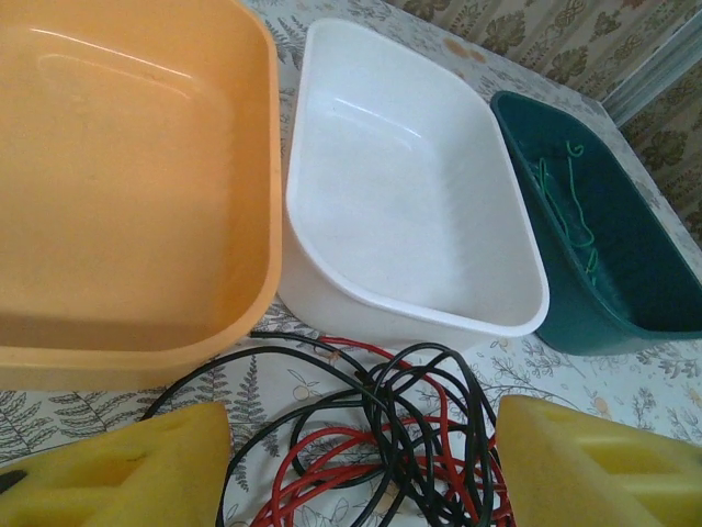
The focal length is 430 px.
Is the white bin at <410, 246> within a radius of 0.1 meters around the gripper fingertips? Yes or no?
No.
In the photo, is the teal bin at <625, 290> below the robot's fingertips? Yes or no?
No.
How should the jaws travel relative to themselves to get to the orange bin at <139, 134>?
Left by 0.13 meters, up by 0.03 meters, forward by 0.19 meters.
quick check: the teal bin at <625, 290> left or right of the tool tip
Right.
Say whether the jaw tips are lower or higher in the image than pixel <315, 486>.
Higher.
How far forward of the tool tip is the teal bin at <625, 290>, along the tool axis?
About 0.28 meters.
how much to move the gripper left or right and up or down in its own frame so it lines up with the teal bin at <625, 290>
Right by 0.25 meters, down by 0.12 meters.
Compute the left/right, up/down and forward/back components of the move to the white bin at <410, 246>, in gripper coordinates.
Right by 0.04 meters, down by 0.05 meters, forward by 0.21 meters.
